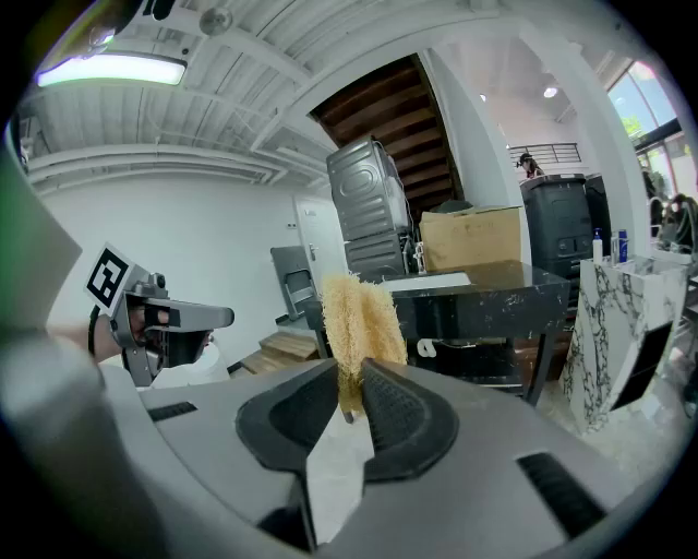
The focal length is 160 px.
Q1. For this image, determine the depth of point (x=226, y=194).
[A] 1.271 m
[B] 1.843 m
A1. B

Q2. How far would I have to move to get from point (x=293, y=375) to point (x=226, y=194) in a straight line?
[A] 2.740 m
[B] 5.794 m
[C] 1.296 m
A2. A

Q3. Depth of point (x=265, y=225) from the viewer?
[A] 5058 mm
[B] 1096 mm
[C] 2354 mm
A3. C

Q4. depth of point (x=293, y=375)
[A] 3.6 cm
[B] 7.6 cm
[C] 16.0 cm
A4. B

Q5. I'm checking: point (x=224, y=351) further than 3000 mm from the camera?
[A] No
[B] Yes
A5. A

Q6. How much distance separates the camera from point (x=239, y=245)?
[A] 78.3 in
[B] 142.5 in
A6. A

